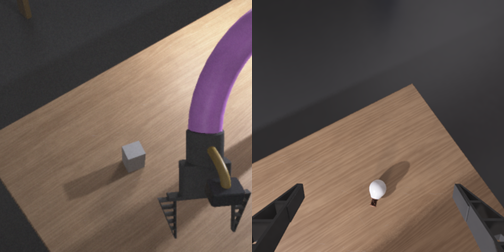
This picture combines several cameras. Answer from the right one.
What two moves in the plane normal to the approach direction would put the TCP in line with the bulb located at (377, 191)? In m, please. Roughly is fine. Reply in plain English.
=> Approximately 0.01 meters left and 0.14 meters down.
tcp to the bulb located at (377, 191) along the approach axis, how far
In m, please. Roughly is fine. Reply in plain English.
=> I'd say 0.18 meters.
